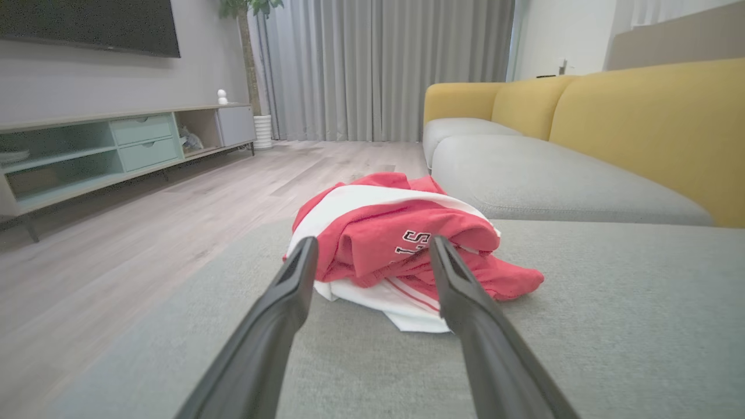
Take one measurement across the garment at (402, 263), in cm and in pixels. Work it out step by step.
True size ≈ 13.0 cm
Opposite edges: (362, 304), (464, 202)
Size in the image = √((464 − 362)² + (304 − 202)²) = 144 px
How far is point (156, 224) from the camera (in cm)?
135.2
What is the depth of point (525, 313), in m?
0.251
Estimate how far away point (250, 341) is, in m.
0.064
